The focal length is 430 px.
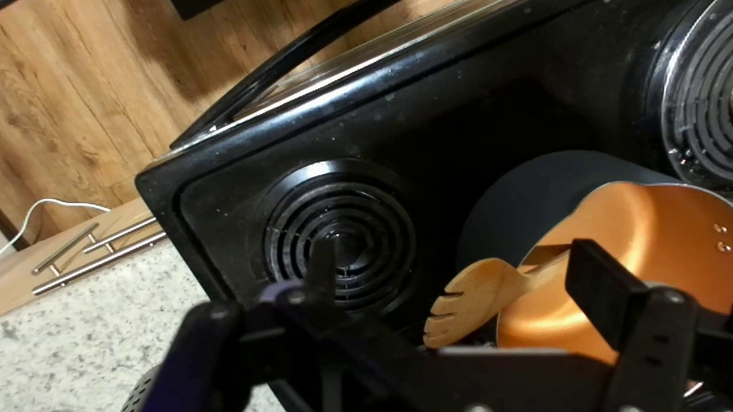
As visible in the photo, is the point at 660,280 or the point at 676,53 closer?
the point at 676,53

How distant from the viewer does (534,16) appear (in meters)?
0.382

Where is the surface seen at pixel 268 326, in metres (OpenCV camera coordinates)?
(-0.026, 0.032, 0.113)

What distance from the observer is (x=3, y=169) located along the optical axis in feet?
4.178

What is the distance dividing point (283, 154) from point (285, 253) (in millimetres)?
96

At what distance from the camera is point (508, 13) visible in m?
0.379

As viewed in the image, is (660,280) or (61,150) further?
(61,150)

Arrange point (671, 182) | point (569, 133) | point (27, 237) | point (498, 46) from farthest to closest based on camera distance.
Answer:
1. point (27, 237)
2. point (569, 133)
3. point (498, 46)
4. point (671, 182)

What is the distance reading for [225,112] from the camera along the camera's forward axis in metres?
0.435

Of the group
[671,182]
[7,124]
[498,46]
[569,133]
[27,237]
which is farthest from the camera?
[27,237]

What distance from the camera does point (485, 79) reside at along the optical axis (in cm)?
39.6

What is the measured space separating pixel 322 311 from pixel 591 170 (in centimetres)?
30.5

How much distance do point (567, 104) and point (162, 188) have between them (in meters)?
0.387

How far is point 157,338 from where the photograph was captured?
0.503 m

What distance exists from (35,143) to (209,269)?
1.185m

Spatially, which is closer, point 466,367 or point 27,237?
point 466,367

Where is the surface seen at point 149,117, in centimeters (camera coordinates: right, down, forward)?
(-62.9, -25.6, 125.7)

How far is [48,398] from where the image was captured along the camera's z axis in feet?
1.696

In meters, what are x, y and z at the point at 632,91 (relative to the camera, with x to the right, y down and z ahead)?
(0.261, -0.113, 0.422)

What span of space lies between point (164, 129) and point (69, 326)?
2.952ft

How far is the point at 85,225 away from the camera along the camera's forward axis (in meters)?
1.164

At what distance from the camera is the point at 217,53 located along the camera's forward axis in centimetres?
121.5

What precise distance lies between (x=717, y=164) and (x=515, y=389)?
0.500 metres
